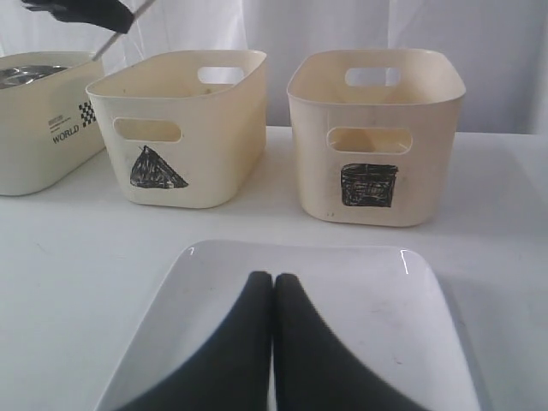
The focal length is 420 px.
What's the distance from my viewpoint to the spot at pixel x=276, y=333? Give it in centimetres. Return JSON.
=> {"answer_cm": 9.2}
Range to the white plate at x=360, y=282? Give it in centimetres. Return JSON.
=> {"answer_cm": 37.8}
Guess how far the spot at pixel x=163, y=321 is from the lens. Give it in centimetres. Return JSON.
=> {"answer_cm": 34.6}
